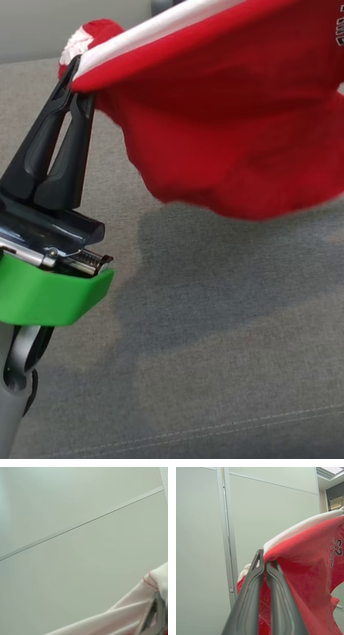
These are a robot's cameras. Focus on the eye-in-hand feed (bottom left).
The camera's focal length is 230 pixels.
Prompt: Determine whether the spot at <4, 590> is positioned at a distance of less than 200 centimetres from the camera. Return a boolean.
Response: true

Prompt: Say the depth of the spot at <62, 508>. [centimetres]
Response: The depth is 103.7 centimetres.

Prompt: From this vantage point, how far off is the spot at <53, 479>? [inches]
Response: 43.7 inches from the camera.

